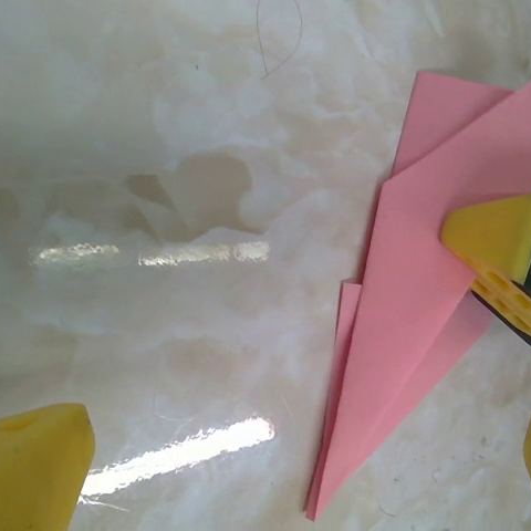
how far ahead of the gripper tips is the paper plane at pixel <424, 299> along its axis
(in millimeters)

84 millimeters

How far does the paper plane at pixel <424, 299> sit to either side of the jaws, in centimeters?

Right by 4.6 centimeters

